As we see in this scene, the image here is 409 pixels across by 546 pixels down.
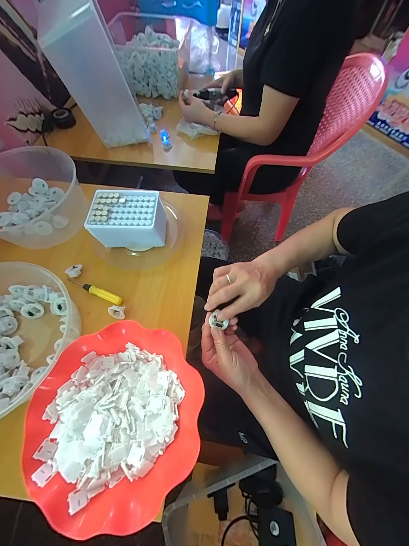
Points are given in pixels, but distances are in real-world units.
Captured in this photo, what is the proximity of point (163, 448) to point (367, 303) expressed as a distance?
1.090ft

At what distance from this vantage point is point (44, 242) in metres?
0.454

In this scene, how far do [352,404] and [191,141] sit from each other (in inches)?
30.98

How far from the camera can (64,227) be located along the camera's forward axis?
46.6cm

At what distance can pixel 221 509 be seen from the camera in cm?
50.4

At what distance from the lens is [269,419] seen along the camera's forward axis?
316 mm

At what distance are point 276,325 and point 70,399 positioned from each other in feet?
1.408

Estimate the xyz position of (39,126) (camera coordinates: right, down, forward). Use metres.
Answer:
(-0.546, -0.484, 0.659)

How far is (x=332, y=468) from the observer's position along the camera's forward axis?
276 mm

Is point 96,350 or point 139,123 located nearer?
point 96,350

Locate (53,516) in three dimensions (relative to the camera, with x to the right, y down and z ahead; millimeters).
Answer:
(-168, 271, 221)

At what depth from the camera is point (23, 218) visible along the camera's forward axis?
448 mm

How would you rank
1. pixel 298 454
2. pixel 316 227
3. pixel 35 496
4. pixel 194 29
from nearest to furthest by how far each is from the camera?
pixel 35 496 → pixel 298 454 → pixel 316 227 → pixel 194 29

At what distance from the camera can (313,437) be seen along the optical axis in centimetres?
30.6

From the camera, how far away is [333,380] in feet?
0.864

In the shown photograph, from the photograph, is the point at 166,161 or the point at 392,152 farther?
the point at 392,152

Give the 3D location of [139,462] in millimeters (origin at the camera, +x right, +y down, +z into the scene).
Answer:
(-84, 245, 256)

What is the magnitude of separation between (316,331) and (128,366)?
1.017 ft

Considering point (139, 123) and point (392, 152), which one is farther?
point (392, 152)

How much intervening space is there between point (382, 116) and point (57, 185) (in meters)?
2.382

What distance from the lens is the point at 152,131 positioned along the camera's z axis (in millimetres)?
689

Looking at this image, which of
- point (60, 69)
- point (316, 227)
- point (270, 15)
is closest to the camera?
point (316, 227)

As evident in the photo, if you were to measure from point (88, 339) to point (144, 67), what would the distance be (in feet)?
2.872
